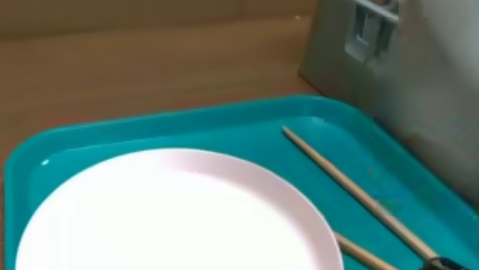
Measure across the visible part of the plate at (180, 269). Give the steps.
Actual span: about 18.5 cm
Edges: (16, 263), (341, 263)
Span in the image = 341 - 16 = 325 px
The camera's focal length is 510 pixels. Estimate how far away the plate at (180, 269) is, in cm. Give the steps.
Distance from the camera = focal length * actual span / span in the image = 510 * 18.5 / 325 = 29.0 cm
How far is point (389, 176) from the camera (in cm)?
39.2
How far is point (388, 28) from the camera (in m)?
0.426
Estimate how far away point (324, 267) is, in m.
0.293
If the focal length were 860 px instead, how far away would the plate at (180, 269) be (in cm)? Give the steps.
Distance from the camera = focal length * actual span / span in the image = 860 * 18.5 / 325 = 49.0 cm
